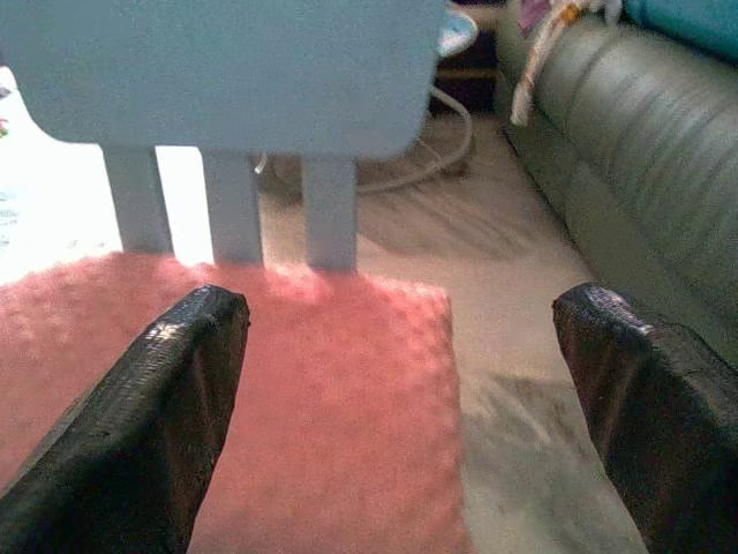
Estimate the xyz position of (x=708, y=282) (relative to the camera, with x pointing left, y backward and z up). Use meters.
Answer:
(-0.405, -0.552, -0.010)

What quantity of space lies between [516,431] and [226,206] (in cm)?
54.8

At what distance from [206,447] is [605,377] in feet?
0.235

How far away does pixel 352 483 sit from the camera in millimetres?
276

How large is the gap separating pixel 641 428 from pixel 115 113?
441mm

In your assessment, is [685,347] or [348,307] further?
[348,307]

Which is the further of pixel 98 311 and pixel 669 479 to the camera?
pixel 98 311

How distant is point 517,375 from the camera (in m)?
0.785

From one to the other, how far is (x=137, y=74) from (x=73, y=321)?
7.97 inches

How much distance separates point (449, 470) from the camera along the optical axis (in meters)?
0.289

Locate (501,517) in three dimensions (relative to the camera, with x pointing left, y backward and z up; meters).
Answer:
(-0.175, -0.615, -0.324)

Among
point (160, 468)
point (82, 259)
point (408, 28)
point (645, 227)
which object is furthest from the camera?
point (645, 227)

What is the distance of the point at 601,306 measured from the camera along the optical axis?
0.289 feet

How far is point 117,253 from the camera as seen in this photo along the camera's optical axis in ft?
1.412

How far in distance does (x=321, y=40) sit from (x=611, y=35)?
0.728m

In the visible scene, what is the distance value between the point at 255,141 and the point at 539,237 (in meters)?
0.831

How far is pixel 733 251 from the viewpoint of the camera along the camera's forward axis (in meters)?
0.511

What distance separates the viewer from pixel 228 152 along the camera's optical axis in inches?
15.83

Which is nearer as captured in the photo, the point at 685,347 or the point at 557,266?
the point at 685,347

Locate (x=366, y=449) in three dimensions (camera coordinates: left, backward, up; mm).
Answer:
(2, -288, -109)

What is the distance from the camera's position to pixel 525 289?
933 millimetres

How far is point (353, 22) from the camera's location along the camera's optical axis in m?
0.338

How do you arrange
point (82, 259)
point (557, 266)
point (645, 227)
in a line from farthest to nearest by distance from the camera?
point (557, 266), point (645, 227), point (82, 259)
